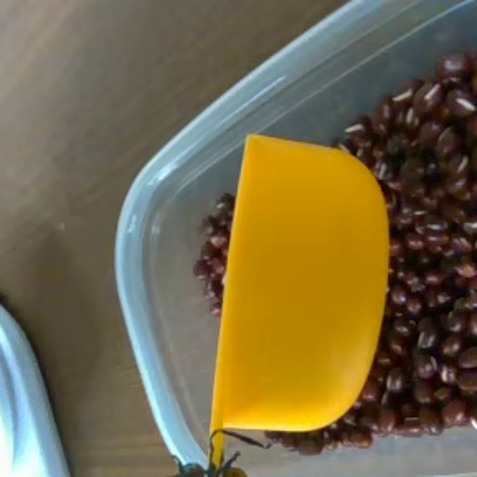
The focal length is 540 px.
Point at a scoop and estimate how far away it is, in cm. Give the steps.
Position in the image: (309, 230)
Edge pixels: (290, 429), (320, 147)
Apparent size = sqrt((320 - 290)^2 + (429 - 147)^2) = 284 px
Actual size: about 6.2 cm
Depth = focal length * actual size / apparent size = 540 * 6.2 / 284 = 11.8 cm
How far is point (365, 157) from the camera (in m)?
0.15
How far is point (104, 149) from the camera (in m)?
0.30
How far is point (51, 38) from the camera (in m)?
0.32
